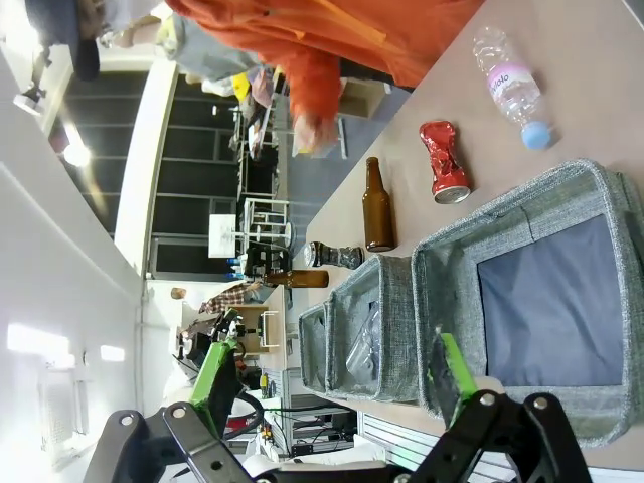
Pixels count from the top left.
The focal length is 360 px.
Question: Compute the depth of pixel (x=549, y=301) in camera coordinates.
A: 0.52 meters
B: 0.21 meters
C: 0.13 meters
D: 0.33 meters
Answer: D

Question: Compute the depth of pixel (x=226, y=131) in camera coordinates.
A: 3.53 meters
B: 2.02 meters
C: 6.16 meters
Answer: C

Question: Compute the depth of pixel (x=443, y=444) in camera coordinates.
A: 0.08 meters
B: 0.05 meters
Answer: A

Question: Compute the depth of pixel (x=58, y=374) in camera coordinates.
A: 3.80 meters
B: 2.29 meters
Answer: B

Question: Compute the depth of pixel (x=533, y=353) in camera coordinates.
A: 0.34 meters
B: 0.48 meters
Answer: A

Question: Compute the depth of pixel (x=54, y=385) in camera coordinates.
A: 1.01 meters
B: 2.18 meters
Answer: B

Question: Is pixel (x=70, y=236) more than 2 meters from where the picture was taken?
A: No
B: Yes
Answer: B

